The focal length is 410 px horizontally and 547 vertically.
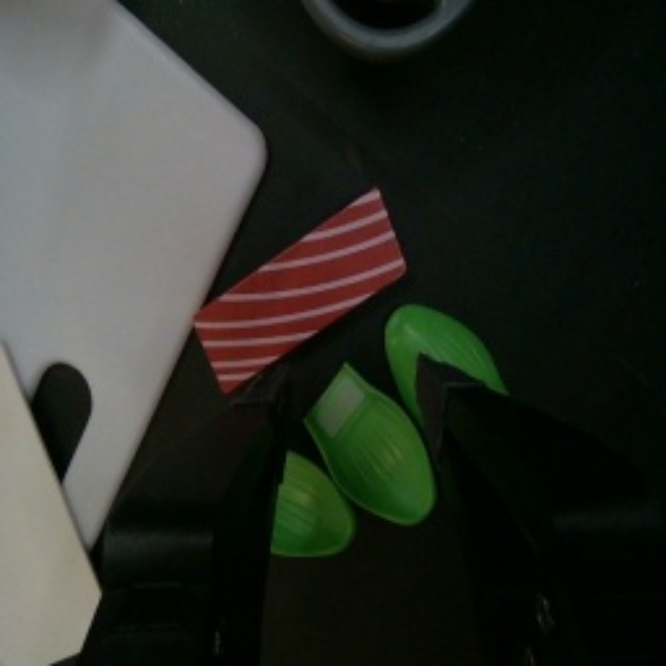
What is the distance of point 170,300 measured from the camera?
153 millimetres

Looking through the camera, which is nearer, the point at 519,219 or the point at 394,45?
the point at 394,45

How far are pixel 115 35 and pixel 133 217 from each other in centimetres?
4.7

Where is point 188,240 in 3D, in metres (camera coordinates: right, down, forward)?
(-0.054, -0.025, 0.150)

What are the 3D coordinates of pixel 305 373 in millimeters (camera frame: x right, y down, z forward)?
(-11, 12, 156)

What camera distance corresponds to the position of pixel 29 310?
0.508 feet

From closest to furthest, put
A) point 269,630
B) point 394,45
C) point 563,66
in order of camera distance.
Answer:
point 394,45
point 563,66
point 269,630

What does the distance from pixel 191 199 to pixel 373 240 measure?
0.219 feet

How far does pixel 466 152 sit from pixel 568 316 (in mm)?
59

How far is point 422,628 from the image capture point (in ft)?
0.548

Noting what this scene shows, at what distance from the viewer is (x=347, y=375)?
0.152 m

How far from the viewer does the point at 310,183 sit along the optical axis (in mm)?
148

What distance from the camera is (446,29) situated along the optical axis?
9.6 cm

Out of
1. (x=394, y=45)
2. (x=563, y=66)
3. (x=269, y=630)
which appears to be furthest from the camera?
(x=269, y=630)

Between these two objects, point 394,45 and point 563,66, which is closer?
point 394,45

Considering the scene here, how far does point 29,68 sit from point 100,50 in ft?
0.086

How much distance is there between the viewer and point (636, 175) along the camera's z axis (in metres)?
0.144

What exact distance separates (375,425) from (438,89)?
9.3 centimetres

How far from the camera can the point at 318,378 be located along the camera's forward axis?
15.6 centimetres

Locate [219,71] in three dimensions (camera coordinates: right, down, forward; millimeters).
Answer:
(-41, -69, 144)

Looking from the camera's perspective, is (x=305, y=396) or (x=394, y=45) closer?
(x=394, y=45)

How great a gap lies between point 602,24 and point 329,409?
13.8 centimetres

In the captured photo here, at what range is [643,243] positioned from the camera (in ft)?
0.480
